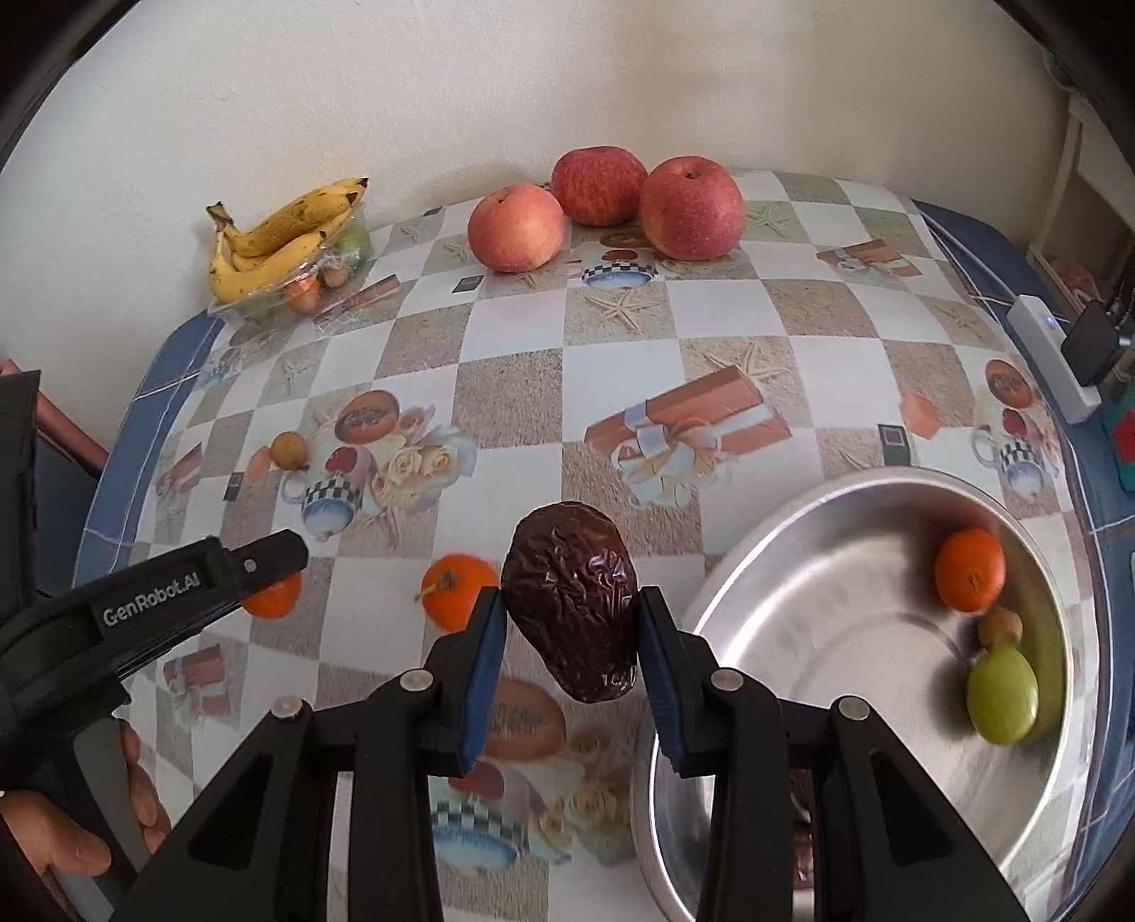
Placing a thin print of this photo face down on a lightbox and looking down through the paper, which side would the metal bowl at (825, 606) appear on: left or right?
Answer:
Left.
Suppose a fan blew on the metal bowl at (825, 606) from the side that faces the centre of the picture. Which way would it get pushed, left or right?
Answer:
Right.
